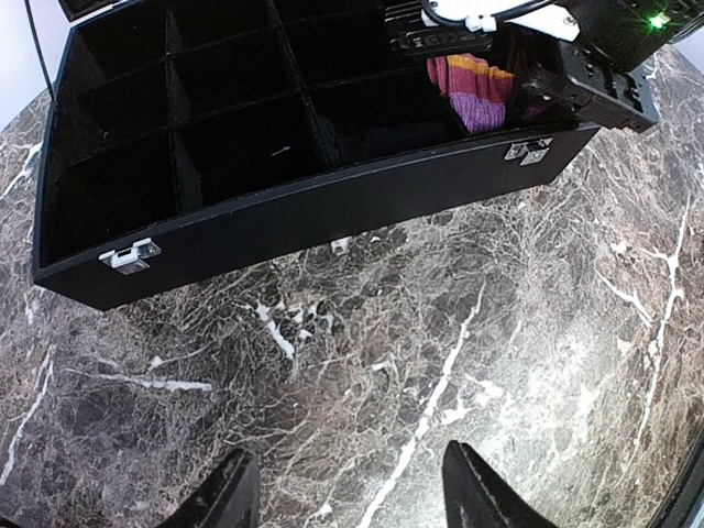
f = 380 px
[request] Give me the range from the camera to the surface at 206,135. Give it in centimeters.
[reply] 22.4 centimeters.
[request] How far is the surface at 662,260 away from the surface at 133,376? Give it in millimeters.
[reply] My estimate is 420 millimeters.
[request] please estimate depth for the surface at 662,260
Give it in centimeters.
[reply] Somewhere near 24.5 centimeters.
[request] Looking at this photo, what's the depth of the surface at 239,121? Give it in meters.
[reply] It's 0.222 meters away.
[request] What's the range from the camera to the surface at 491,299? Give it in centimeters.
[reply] Estimated at 23.3 centimeters.
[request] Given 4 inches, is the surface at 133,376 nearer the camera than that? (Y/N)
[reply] N
